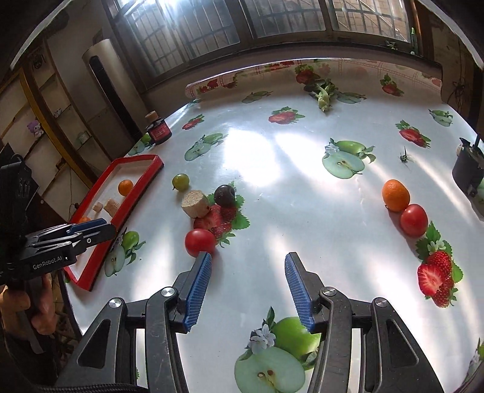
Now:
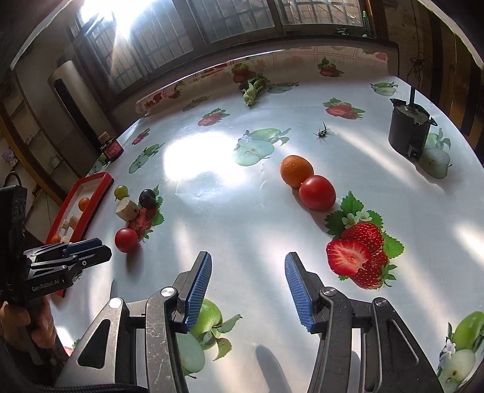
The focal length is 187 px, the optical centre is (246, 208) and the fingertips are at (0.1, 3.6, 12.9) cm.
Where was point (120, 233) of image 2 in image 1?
[192, 234]
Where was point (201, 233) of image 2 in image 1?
[303, 246]
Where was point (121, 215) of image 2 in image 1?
[189, 210]
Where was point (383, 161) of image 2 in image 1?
[450, 195]
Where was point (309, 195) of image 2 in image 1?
[410, 222]
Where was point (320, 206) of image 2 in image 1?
[416, 233]
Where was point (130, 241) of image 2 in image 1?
[207, 245]
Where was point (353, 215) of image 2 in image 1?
[434, 243]
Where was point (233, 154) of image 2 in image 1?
[323, 162]
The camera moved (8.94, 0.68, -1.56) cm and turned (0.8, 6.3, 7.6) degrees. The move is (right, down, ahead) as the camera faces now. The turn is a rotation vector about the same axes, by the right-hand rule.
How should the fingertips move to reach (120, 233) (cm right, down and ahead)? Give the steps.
Same point in image 1: (192, 234)
Lens distortion: too large to triangulate
Estimated depth: about 19.5 cm
Right of the camera: about -16.0 cm
Down from the camera: about 3.2 cm
Offset = (right, down, depth) - fingertips = (-16.0, 3.2, 19.5) - (0.1, 3.6, 12.9) = (-16.1, -0.4, 6.6) cm
Between the fingers? no
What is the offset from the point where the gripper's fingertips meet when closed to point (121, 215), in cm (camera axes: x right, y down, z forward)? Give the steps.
Same point in image 1: (189, 210)
Lens distortion: too large to triangulate
Estimated depth: about 22.6 cm
Right of the camera: about -18.1 cm
Down from the camera: about 1.0 cm
Offset = (right, down, depth) - fingertips = (-18.1, 1.0, 22.6) - (0.1, 3.6, 12.9) = (-18.2, -2.6, 9.7) cm
Between the fingers? no
